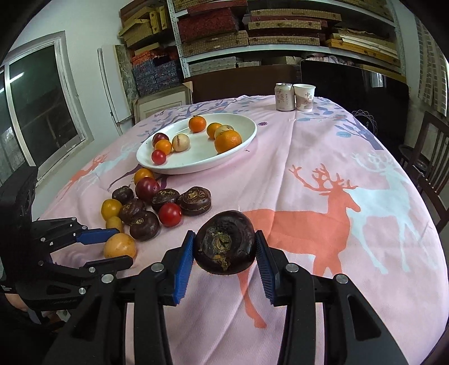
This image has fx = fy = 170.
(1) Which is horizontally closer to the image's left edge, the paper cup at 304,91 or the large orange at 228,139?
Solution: the large orange
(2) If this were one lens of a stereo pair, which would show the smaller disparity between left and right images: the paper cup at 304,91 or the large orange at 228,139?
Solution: the paper cup
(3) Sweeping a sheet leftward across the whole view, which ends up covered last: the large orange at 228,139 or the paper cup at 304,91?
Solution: the large orange
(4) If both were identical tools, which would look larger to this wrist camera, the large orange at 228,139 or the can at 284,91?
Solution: the large orange
